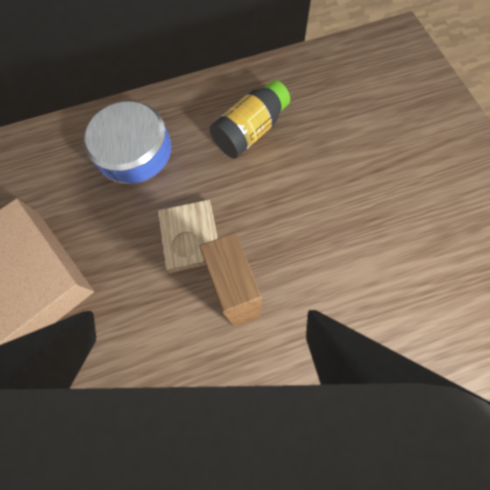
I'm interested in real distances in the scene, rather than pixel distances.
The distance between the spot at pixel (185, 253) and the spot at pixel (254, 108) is 16.1 centimeters.
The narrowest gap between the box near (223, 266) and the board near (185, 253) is 1.8 centimeters.
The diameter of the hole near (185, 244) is 2.6 centimeters.
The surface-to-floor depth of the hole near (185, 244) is 0.4 centimeters.
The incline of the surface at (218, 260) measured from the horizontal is 0°.
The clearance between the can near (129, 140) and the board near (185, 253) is 4.4 centimeters.
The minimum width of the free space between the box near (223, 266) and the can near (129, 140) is 13.6 centimeters.
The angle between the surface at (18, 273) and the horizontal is 0°.
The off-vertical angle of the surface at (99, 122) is 90°.
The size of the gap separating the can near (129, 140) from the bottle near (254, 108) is 4.5 centimeters.
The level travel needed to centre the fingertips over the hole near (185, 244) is 10.2 centimeters.
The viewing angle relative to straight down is 19°.
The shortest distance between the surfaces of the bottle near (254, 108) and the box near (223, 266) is 12.0 centimeters.
